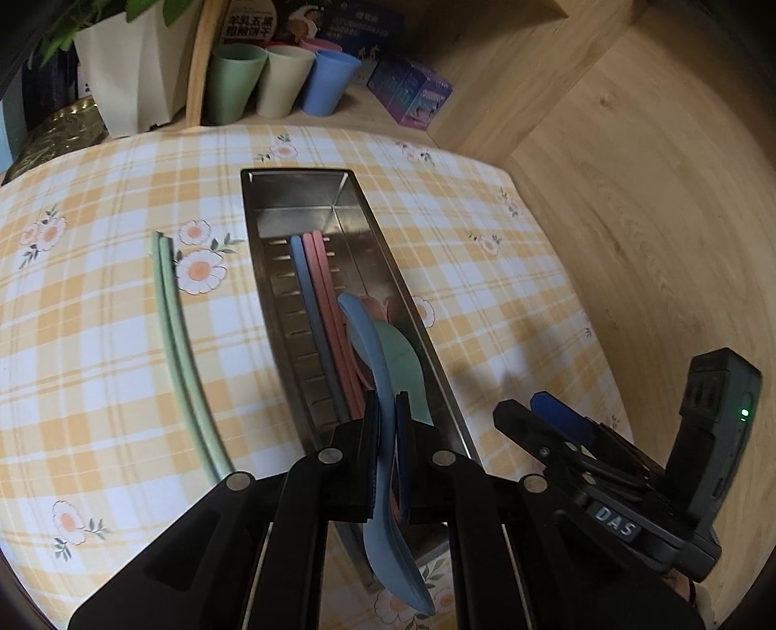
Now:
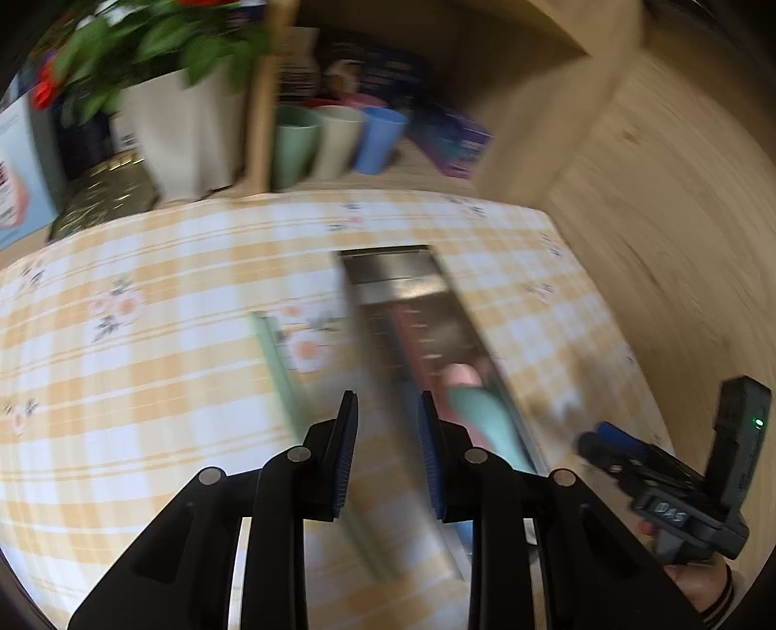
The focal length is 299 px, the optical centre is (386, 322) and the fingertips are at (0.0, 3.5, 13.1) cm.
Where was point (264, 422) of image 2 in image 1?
[144, 344]
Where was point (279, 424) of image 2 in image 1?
[158, 347]
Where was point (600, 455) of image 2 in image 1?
[524, 431]
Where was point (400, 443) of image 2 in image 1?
[287, 381]
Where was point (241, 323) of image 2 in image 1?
[142, 243]
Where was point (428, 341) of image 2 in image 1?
[337, 271]
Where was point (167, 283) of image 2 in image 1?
[88, 209]
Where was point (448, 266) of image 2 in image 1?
[380, 201]
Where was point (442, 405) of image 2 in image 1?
[340, 341]
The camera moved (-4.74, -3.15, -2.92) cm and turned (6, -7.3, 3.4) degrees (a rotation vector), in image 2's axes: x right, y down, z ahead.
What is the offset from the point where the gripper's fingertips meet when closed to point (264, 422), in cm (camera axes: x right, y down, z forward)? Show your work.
In image 1: (144, 344)
Lens distortion: too large to triangulate
Estimated depth ≈ 18.8 cm
Right of the camera ≈ -8.5 cm
Down from the camera ≈ 7.0 cm
From the fingertips = (right, down, depth) - fingertips = (-8.5, 7.0, 18.8) - (0.0, 3.5, 13.1) = (-8.5, 3.5, 5.7) cm
Between the fingers? no
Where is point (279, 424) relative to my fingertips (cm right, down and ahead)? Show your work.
In image 1: (158, 347)
Lens distortion: too large to triangulate
Estimated depth ≈ 19.1 cm
Right of the camera ≈ -7.4 cm
Down from the camera ≈ 7.1 cm
From the fingertips = (right, down, depth) - fingertips = (-7.4, 7.1, 19.1) - (0.0, 3.5, 13.1) = (-7.4, 3.6, 6.0) cm
Between the fingers? no
